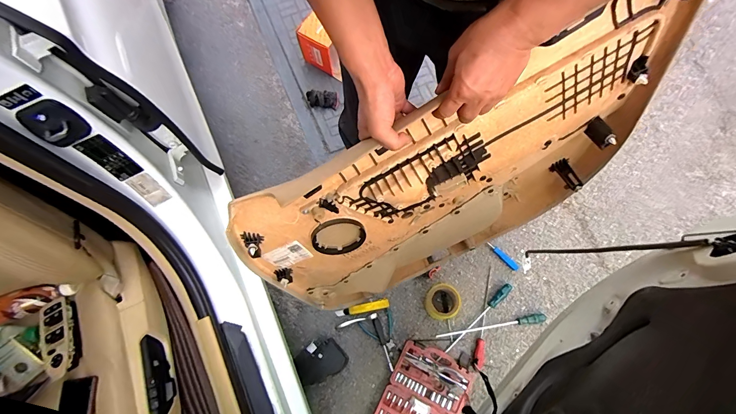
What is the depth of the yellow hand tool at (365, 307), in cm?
114.2
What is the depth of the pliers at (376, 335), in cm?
112.8
